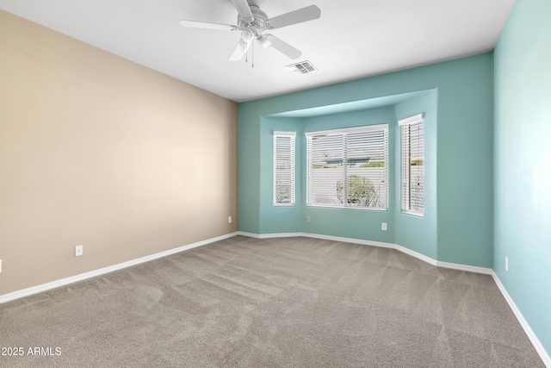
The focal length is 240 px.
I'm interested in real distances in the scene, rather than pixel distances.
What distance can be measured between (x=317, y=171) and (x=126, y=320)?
4.03 m

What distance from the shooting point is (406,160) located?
4121 millimetres

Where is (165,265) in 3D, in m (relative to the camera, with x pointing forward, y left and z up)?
(3.48, 1.56, -1.16)

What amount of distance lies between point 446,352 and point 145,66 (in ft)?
15.4

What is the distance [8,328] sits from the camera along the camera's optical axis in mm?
1987

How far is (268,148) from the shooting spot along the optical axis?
5.16 m

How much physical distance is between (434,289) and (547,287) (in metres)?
1.20

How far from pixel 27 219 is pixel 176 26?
2.58 m

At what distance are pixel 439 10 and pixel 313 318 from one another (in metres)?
3.15

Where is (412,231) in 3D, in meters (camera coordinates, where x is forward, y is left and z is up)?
(3.95, -2.22, -0.76)

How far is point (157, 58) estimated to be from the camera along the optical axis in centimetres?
334

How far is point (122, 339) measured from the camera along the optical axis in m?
1.87

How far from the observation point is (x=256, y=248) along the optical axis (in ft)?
14.2

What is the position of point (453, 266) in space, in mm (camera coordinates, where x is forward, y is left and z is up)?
(3363, -2445, -1137)

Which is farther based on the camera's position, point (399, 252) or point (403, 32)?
point (399, 252)

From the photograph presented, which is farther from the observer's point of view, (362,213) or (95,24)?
(362,213)

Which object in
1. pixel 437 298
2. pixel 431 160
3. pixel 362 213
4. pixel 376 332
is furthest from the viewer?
pixel 362 213

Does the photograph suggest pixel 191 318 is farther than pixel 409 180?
No

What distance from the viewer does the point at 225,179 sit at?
5.12 metres

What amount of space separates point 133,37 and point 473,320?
4.51 meters

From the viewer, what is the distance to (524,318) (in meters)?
2.02

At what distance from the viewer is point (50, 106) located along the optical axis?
2.71 metres

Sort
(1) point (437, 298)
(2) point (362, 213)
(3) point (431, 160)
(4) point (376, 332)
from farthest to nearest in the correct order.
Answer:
(2) point (362, 213)
(3) point (431, 160)
(1) point (437, 298)
(4) point (376, 332)
